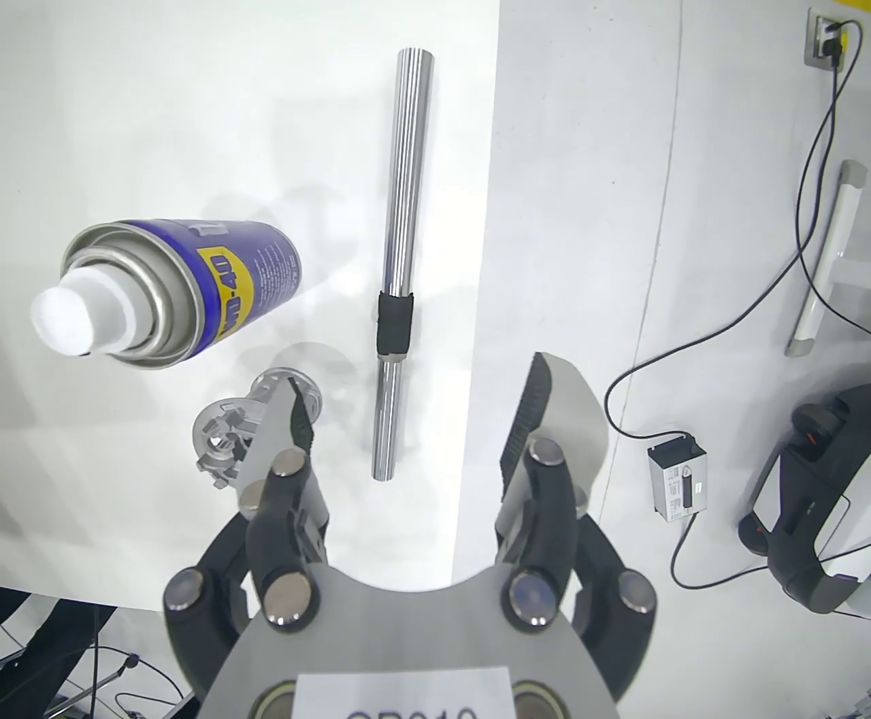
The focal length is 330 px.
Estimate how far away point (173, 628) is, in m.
0.06
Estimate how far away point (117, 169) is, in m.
0.16
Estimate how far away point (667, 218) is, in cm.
70.2
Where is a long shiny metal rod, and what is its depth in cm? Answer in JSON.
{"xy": [416, 63], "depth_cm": 14.0}
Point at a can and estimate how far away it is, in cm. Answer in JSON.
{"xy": [207, 278], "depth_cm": 10.0}
